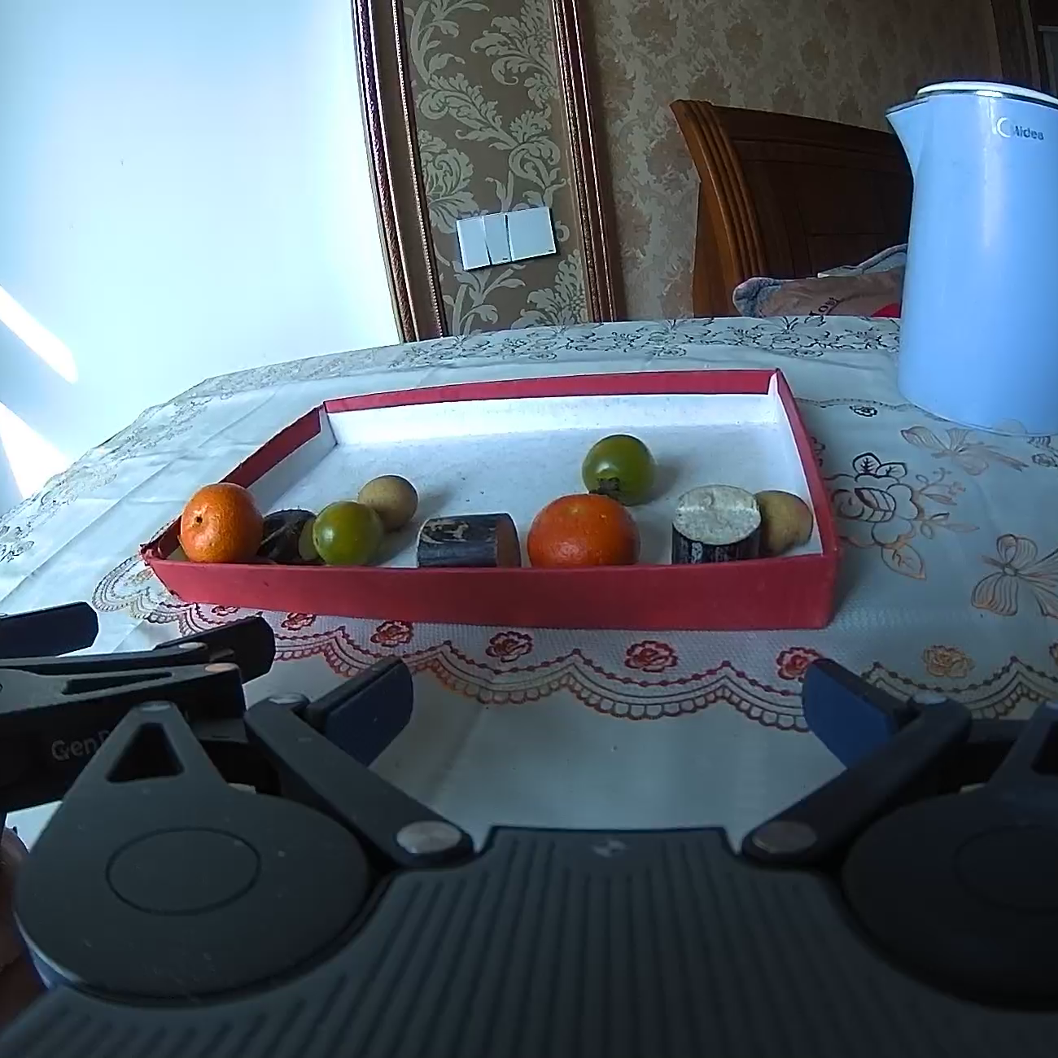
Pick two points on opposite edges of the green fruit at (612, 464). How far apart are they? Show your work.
Real size ≈ 3.3 cm
Edges: (586, 455), (654, 479)
Size in the image = sqrt((654 - 586)^2 + (479 - 455)^2) = 72 px
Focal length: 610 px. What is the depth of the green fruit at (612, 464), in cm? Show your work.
Depth = focal length * real size / size in the image = 610 * 3.3 / 72 = 28.0 cm
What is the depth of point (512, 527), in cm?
24.3
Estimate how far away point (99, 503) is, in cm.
39.9
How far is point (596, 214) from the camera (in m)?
1.036
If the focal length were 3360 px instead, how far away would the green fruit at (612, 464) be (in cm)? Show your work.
Depth = focal length * real size / size in the image = 3360 * 3.3 / 72 = 154.0 cm
